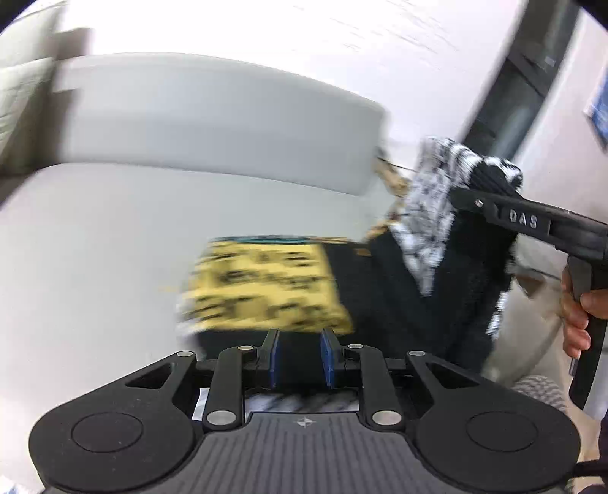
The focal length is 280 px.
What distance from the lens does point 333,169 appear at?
0.657m

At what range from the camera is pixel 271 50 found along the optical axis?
0.552 m

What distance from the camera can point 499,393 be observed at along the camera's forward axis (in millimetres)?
61

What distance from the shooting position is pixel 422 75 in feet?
2.118

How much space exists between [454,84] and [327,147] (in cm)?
52.4

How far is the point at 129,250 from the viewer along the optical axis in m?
0.337

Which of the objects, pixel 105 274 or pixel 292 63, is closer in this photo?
pixel 105 274

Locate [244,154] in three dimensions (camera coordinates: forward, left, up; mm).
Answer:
(579, 140, 260)

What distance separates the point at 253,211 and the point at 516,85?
4.204 ft

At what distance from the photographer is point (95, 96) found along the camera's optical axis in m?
0.408

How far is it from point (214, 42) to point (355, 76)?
1.283 feet

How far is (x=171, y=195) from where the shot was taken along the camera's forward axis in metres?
0.453

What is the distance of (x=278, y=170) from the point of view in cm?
61.7

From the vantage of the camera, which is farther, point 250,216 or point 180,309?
point 250,216

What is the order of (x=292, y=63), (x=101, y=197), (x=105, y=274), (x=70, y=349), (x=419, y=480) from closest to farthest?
1. (x=419, y=480)
2. (x=70, y=349)
3. (x=105, y=274)
4. (x=101, y=197)
5. (x=292, y=63)

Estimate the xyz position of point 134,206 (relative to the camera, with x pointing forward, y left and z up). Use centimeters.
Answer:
(40.2, 29.1, 10.8)

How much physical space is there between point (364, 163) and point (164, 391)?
0.708 metres

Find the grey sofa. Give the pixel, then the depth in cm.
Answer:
(114, 236), 34.5 cm
